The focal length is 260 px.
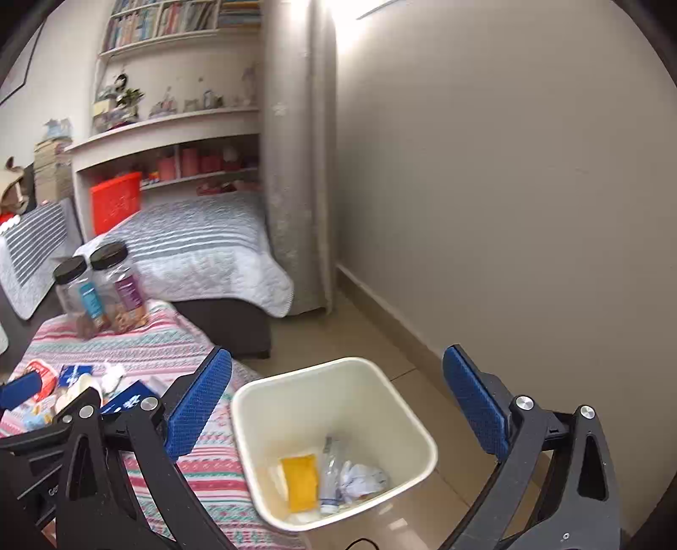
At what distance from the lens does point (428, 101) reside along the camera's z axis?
48.2 centimetres

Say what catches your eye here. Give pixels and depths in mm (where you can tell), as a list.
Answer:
- crumpled paper ball (364, 476): 365 mm
- cream bin (416, 427): 285 mm
- yellow packet (300, 479): 393 mm
- clear wrapper (329, 466)

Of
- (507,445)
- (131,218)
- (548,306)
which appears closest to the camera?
(507,445)

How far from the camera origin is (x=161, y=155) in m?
0.98

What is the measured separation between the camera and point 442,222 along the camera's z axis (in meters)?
0.56

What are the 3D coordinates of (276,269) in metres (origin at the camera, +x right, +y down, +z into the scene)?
(-0.146, -0.016, 0.598)

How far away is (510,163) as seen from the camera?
36.8 cm

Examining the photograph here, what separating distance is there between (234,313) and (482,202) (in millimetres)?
605

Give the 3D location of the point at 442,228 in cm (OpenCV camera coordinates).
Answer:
(23.8, -11.0, 55.9)

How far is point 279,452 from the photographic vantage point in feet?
1.38

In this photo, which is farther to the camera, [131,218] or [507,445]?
[131,218]

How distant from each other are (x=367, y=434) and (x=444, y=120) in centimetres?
66.3

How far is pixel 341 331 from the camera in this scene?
2.787 ft

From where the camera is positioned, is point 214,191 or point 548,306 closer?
point 548,306

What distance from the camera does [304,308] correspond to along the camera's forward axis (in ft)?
2.77

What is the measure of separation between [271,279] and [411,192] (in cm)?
40.4

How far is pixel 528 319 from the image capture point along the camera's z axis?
397mm

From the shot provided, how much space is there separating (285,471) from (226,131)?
114.5cm
